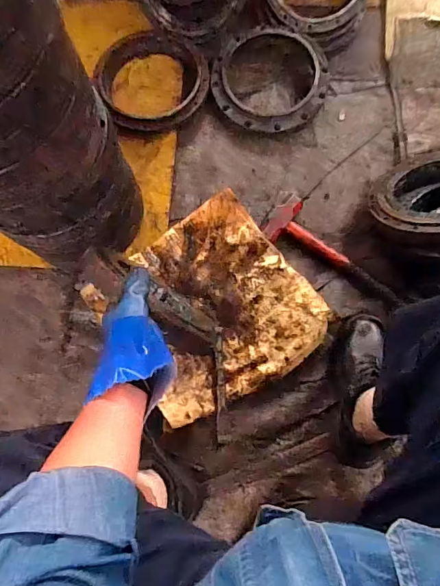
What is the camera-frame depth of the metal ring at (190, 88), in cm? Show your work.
Opposite edges: (92, 80), (209, 80)
Physical size across the line of sight ≈ 24.7 cm
Size in pixels = 209 - 92 = 117 px
Focal length ≈ 400 px
Depth = focal length * physical size / size in pixels = 400 * 24.7 / 117 = 84.4 cm
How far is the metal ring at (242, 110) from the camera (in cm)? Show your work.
Opposite edges: (210, 79), (328, 79)
Physical size across the line of sight ≈ 24.8 cm
Size in pixels = 328 - 210 = 118 px
Depth = focal length * physical size / size in pixels = 400 * 24.8 / 118 = 84.1 cm
